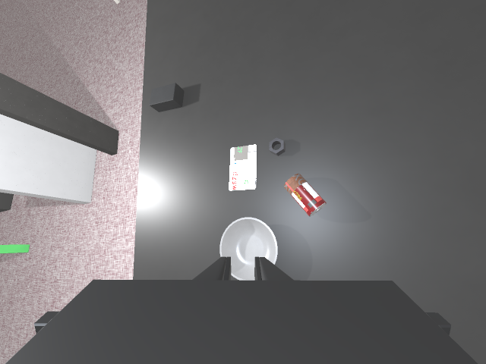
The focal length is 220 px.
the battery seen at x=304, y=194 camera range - 33.0 centimeters
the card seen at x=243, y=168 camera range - 41.7 centimeters
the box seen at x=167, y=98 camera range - 49.7 centimeters
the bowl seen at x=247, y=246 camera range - 37.6 centimeters
